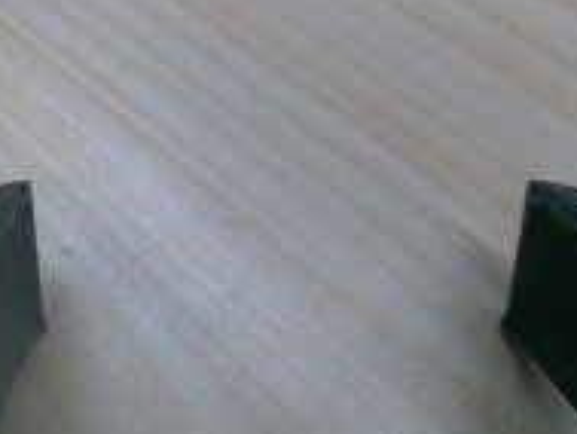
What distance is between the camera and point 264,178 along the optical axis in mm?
116

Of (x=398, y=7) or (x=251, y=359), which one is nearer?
(x=251, y=359)

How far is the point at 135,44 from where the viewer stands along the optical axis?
0.415 ft

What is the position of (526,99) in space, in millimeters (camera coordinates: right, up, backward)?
(44, 22, -128)

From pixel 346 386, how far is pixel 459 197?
39 mm

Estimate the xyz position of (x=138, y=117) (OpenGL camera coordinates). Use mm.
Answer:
(-27, 18, -119)

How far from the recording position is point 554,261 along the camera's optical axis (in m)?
0.084

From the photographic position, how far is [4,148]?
11.3cm

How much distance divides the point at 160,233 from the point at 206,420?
31 mm

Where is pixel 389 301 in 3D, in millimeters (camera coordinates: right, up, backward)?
(16, -13, -108)

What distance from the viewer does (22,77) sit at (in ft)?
0.395

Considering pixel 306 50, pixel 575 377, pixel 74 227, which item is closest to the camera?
pixel 575 377

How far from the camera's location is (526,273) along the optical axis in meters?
0.090

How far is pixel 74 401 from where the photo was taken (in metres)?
0.096

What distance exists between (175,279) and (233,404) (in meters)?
0.021

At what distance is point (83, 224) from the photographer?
10.9 centimetres

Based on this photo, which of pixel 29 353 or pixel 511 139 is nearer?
pixel 29 353

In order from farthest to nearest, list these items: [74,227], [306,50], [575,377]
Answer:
[306,50] → [74,227] → [575,377]

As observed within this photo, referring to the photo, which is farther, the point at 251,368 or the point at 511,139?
the point at 511,139

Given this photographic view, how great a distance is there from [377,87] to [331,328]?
48 millimetres

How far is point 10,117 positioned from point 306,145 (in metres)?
0.054

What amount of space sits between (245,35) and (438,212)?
5.0 cm

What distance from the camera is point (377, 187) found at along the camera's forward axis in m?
0.117
